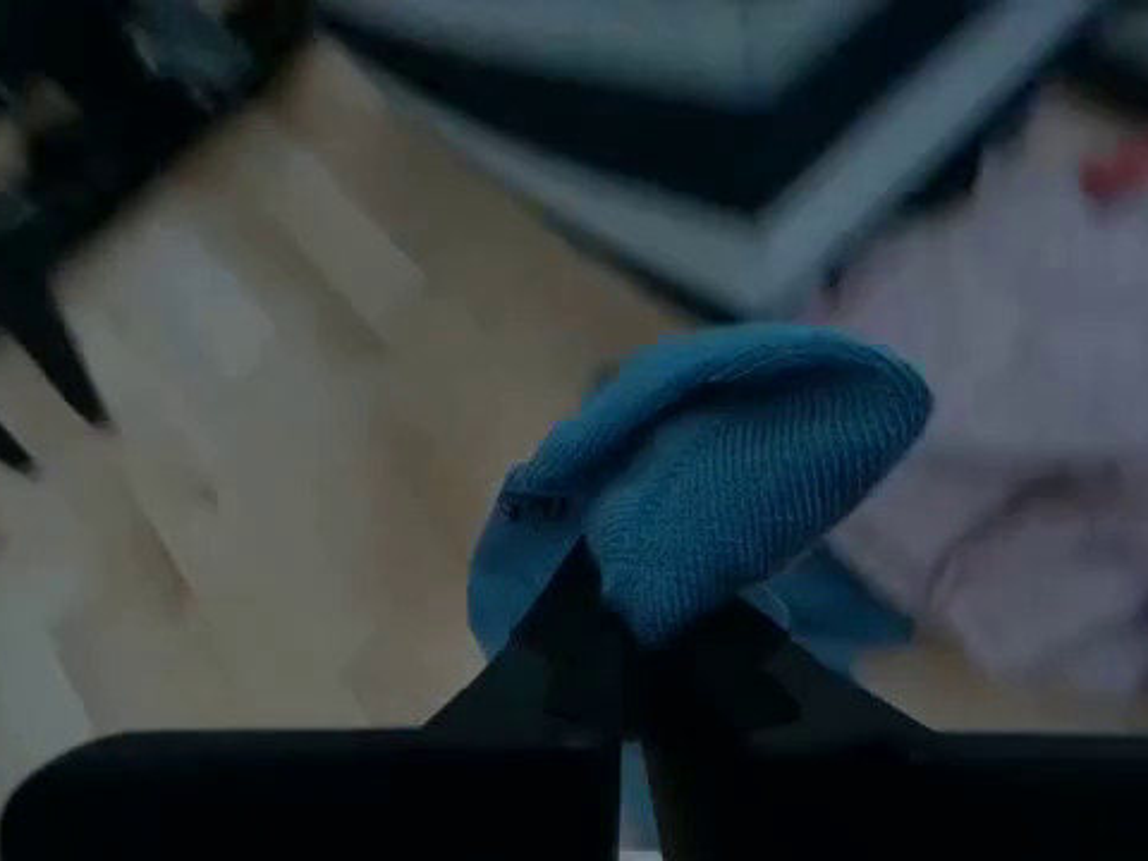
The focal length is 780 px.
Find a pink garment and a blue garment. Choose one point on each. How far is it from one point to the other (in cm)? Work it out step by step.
Pink garment: at (1082, 527), depth ≈ 26.5 cm
Blue garment: at (747, 426), depth ≈ 9.4 cm
Difference in the image plane ≈ 16.3 cm
Depth difference = 26.5 - 9.4 = 17.1 cm
Straight-line distance = √(difference in the image plane² + depth difference²) = √(16.3² + 17.1²) = 23.6 cm
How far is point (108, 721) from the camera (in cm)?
41.3
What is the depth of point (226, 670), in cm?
40.5
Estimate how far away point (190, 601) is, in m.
0.42
